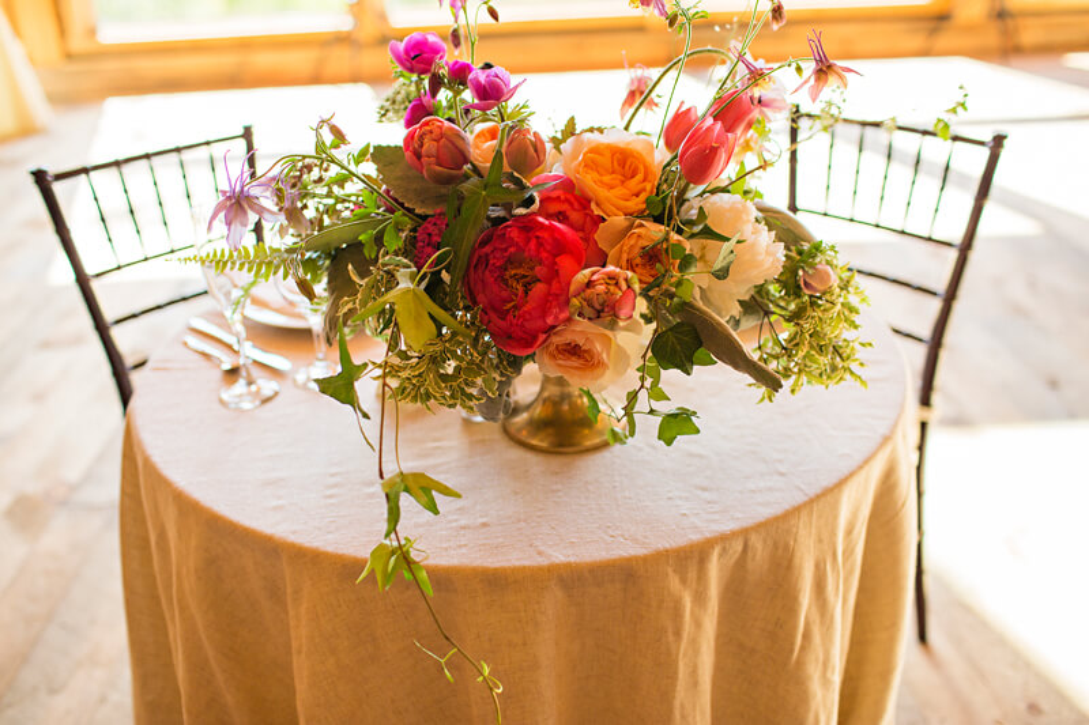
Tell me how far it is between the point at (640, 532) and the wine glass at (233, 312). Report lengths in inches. 23.3
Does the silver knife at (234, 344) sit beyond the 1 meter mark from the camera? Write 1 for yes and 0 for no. 1
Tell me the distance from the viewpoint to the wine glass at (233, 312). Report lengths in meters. 1.608
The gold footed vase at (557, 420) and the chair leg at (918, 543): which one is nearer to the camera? gold footed vase
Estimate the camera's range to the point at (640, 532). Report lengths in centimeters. 138.0
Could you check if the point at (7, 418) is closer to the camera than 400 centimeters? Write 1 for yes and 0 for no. 1
